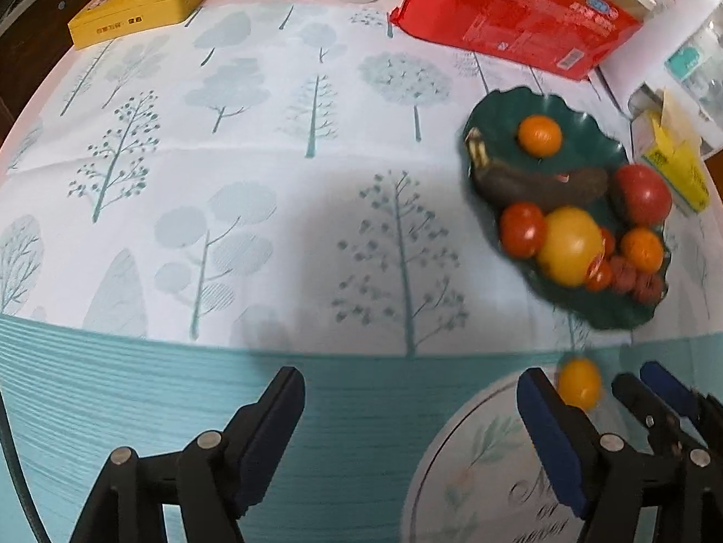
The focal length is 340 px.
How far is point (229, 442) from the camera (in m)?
0.070
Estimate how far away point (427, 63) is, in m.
0.289
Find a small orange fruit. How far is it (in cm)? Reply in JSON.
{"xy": [578, 382], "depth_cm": 19.8}
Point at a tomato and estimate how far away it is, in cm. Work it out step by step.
Location: (521, 228)
Edge pixels: (522, 202), (522, 259)
Size in pixels = 259 - 202 = 57 px
Real size ≈ 3.7 cm
Depth = focal length · real size / size in pixels = 340 · 3.7 / 57 = 22.1 cm
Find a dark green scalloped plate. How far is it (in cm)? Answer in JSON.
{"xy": [618, 316], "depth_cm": 23.4}
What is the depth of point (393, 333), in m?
0.199
